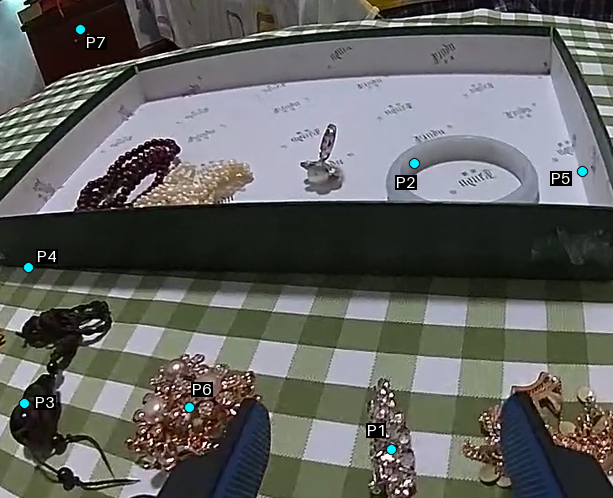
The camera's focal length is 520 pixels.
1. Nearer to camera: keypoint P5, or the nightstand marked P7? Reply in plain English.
Of keypoint P5 and the nightstand marked P7, the lower depth value goes to keypoint P5.
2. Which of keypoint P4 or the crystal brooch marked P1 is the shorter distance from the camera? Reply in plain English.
Looking at keypoint P4 and the crystal brooch marked P1, the camera sits closer to the crystal brooch marked P1.
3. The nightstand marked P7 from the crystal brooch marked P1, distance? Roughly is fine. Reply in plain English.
Going straight from the nightstand marked P7 to the crystal brooch marked P1 covers 223 cm.
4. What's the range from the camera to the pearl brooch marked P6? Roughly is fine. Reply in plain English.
The distance between the camera and the pearl brooch marked P6 comes out to 16 cm.
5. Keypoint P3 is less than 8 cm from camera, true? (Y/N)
N.
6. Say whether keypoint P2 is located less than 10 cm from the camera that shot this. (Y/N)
N.
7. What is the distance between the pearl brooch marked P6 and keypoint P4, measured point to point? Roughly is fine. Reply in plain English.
In the real scene, the pearl brooch marked P6 and keypoint P4 are separated by 17 cm, point to point.
